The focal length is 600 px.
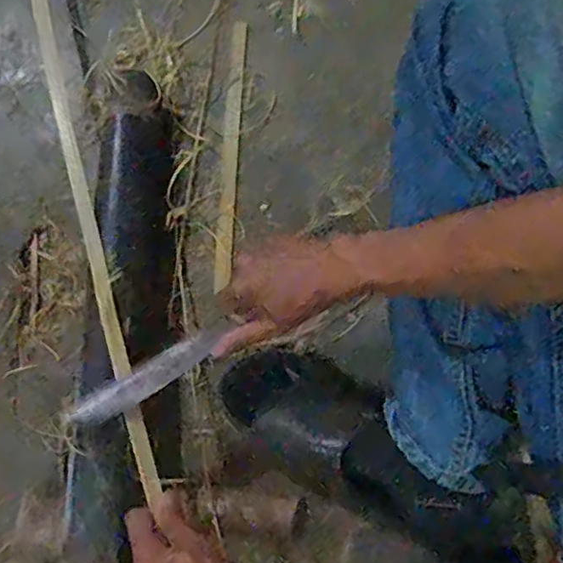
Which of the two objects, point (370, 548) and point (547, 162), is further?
point (370, 548)

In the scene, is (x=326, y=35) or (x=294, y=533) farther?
(x=326, y=35)

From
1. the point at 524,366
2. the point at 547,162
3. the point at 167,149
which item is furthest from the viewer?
the point at 167,149

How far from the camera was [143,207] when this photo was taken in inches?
26.65

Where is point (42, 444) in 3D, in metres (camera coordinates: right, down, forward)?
(-0.260, 0.178, 0.635)

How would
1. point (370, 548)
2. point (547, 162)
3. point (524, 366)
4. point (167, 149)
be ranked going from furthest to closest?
point (167, 149) > point (370, 548) > point (524, 366) > point (547, 162)

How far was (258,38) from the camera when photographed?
2.463 feet

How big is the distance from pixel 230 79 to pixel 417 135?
0.351 metres

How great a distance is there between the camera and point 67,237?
70.6cm

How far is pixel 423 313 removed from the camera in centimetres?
51.7

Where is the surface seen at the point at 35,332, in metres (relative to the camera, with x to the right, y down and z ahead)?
(-0.286, 0.059, 0.679)

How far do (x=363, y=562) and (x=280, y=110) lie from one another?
0.511 m

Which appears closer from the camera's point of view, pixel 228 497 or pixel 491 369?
pixel 491 369

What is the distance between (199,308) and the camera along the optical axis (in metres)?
0.665

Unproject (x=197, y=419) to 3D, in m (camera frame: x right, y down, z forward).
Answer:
(-0.091, 0.150, 0.638)

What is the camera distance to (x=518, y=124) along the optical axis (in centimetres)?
41.7

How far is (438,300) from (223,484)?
287 millimetres

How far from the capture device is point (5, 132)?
2.399ft

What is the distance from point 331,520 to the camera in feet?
1.886

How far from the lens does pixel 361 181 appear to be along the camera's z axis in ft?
2.347

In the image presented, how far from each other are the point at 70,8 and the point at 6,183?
238 mm

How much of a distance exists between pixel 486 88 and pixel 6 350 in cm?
56.3

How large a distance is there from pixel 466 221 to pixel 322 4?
44.5 centimetres
